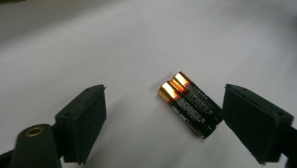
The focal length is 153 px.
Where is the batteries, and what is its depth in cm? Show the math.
Pixel: (190, 105)
Edges: (168, 81), (215, 128)
Size in pixels = √((215 - 168)² + (128 - 81)²) = 66 px
Physical size ≈ 5.0 cm
Depth = focal length × physical size / size in pixels = 153 × 5.0 / 66 = 11.6 cm
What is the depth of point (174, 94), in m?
0.120
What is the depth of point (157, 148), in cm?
10.6
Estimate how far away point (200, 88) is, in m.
0.135
